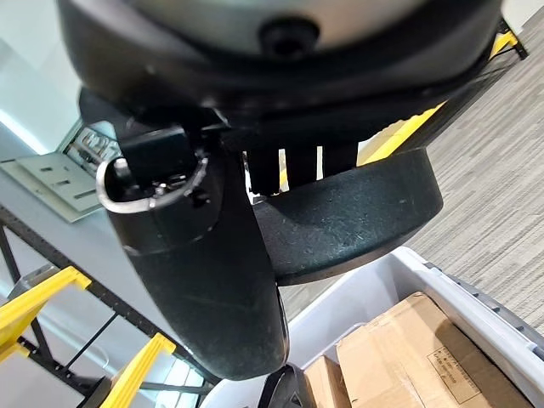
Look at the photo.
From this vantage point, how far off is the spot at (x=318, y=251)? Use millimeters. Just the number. 81
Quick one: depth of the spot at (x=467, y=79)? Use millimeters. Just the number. 61
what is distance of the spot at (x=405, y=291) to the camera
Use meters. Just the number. 0.427
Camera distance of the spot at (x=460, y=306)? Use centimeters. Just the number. 27.3
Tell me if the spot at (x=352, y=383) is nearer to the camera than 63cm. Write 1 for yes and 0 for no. 1
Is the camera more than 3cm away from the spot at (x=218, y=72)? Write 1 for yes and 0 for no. 1
